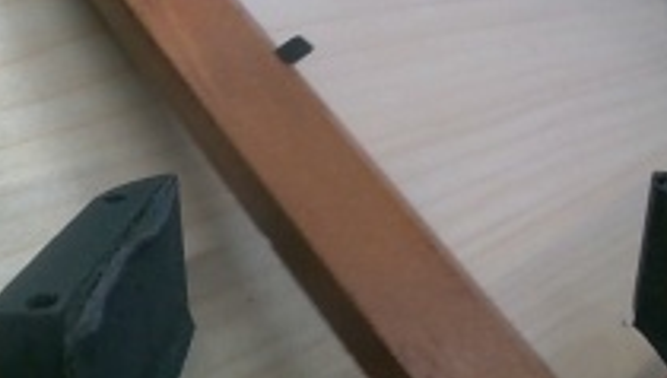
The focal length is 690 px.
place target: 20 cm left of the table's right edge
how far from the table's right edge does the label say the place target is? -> 20 cm
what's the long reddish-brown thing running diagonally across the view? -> a wooden bar
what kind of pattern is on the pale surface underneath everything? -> wood grain lines
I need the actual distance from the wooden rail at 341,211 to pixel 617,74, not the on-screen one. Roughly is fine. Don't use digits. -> One hundred fifty-five millimetres
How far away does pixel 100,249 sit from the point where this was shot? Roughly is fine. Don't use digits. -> Seventy-three millimetres
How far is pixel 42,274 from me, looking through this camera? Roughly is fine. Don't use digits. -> Sixty-eight millimetres
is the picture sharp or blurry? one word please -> blurry
